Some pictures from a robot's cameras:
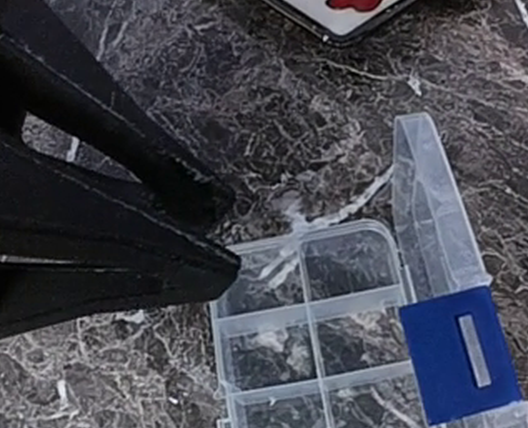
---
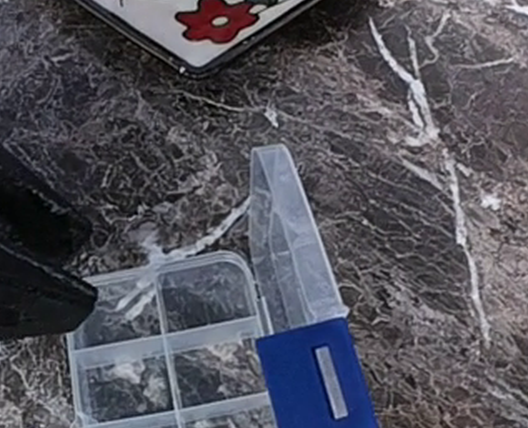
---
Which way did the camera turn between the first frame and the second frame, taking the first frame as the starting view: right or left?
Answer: right
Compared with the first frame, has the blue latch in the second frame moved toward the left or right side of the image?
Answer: left
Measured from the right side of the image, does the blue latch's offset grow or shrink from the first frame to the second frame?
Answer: grow
